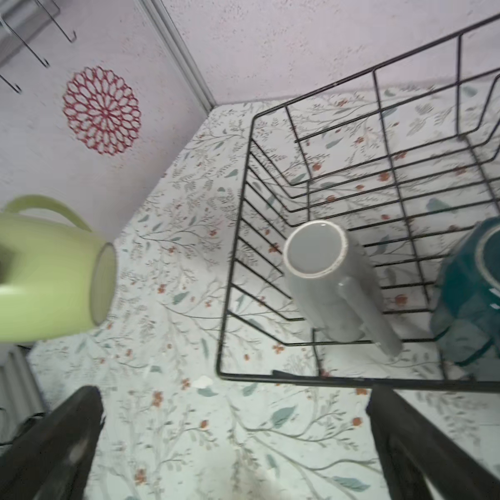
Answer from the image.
**From the hand camera, give the dish rack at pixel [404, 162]'s vertical offset from the gripper centerline.**
up: 8 millimetres

**Figure out whether the pale yellow-green mug lies left or right of the hand.**
left

**What lateral offset separates the dish rack from the gripper's fingertips?**
right: 234 millimetres

**Along the approach direction, how far is the pale yellow-green mug past the fingertips?**
76 millimetres

**Tool tip moves 520 millimetres along its heading. Still short of the dish rack afterwards? (yes/no)**
no

